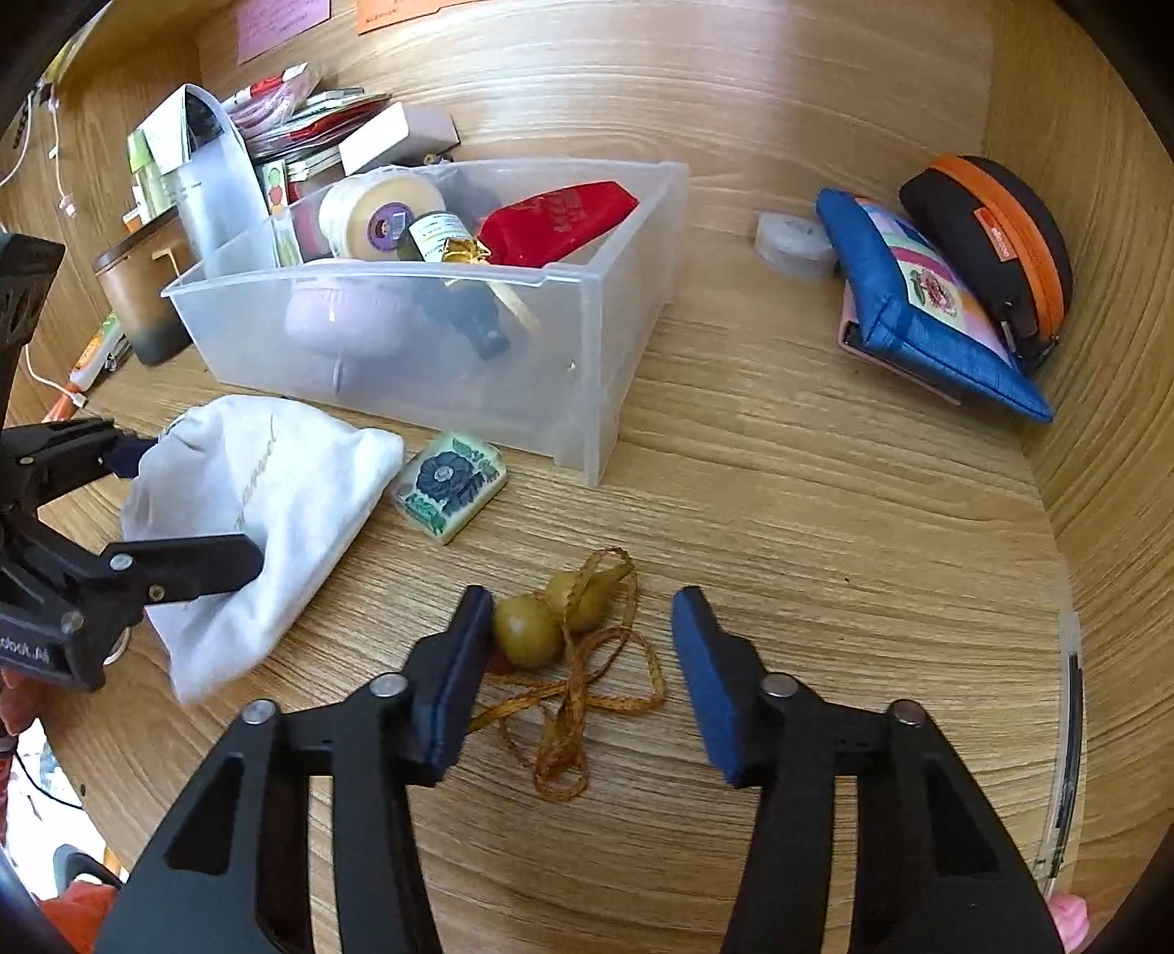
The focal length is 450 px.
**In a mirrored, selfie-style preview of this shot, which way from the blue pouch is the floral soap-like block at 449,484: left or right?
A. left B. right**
B.

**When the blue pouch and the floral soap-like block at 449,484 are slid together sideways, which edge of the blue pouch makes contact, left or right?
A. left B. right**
A.

